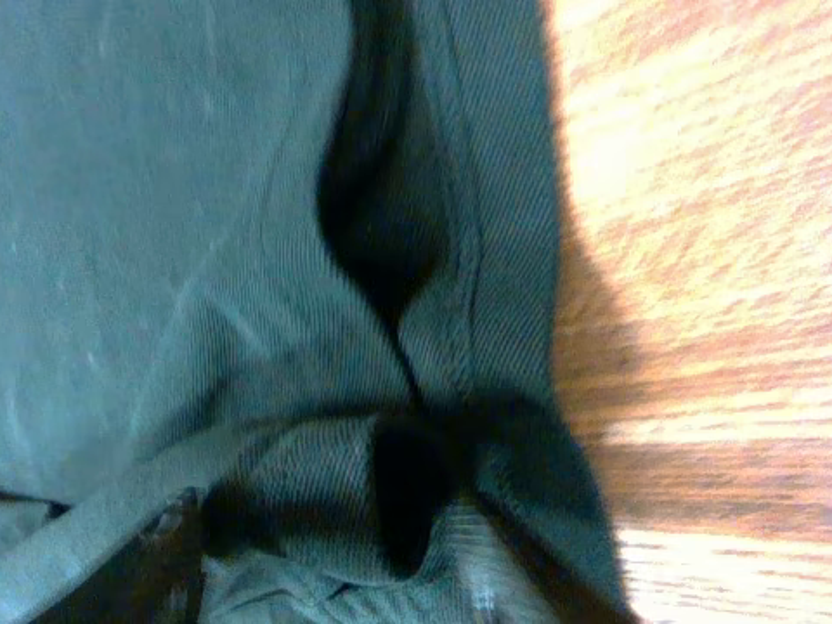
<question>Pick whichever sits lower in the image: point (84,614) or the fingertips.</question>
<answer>point (84,614)</answer>
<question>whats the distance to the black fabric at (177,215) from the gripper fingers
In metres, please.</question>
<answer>~0.084 metres</answer>
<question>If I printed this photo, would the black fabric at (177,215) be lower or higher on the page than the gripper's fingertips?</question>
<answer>higher</answer>
